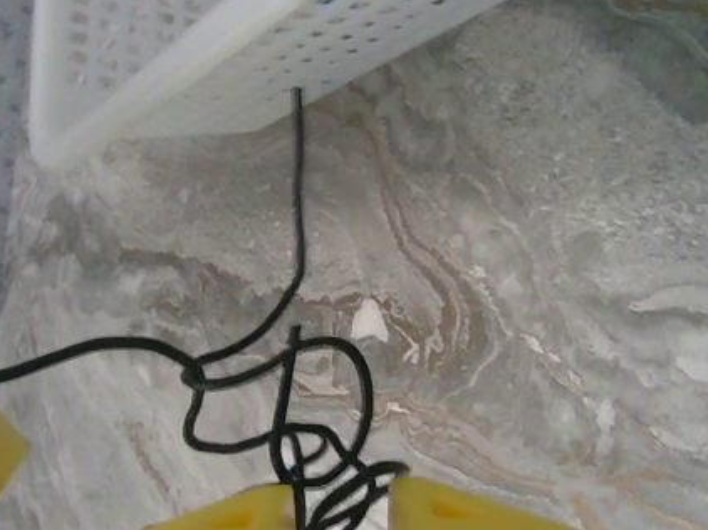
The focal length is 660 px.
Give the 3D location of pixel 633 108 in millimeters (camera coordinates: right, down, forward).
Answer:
(86, -48, 203)

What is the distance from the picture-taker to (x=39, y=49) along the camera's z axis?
0.979 ft

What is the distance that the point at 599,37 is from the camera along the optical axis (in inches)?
8.39

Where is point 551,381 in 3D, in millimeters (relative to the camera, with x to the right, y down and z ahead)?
(63, 38, 212)

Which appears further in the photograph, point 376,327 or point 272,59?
point 376,327

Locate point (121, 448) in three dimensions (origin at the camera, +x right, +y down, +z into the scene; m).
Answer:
(-0.151, 0.119, 0.420)

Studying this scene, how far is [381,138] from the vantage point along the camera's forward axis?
0.919ft

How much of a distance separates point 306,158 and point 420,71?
75 millimetres

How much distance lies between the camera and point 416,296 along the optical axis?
10.10 inches

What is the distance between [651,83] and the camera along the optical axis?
0.199 metres

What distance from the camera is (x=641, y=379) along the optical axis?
0.631 ft

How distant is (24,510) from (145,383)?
234mm

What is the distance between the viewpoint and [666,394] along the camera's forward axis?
18.6 cm

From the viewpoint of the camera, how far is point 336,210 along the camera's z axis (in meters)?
0.297

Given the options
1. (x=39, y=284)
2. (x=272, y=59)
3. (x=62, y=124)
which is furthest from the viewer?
(x=39, y=284)

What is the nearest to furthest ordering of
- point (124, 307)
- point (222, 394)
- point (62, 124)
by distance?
point (62, 124)
point (222, 394)
point (124, 307)

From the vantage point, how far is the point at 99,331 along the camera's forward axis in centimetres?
46.4

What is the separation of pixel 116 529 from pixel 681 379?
36.3cm

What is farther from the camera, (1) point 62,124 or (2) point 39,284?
(2) point 39,284

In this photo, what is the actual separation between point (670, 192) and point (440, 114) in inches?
3.76

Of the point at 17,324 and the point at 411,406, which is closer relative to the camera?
the point at 411,406

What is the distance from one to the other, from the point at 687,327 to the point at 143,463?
12.79 inches

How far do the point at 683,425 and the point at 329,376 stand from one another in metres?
0.146
